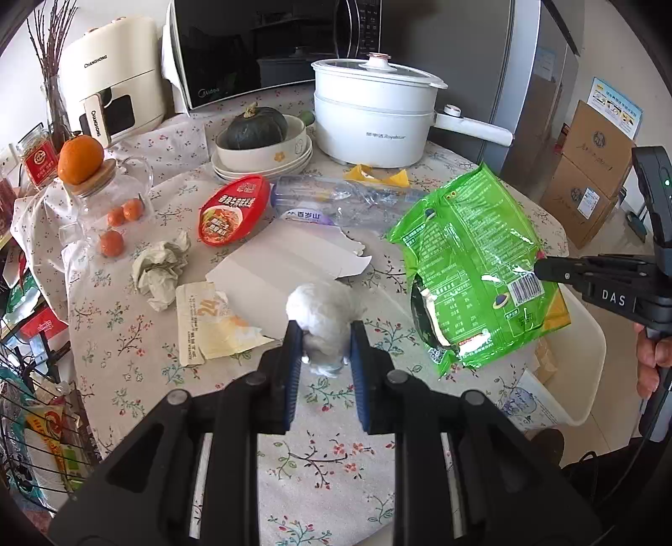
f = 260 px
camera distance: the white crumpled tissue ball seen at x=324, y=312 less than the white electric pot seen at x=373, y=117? Yes
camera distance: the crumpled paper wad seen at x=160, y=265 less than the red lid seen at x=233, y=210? Yes
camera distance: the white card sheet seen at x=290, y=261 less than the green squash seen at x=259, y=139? Yes
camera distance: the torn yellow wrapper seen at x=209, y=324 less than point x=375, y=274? Yes
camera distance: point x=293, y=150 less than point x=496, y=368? No
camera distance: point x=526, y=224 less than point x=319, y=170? Yes
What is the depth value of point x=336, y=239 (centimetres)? 32.3 centimeters
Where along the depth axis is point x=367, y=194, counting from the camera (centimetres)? 30.8 centimeters
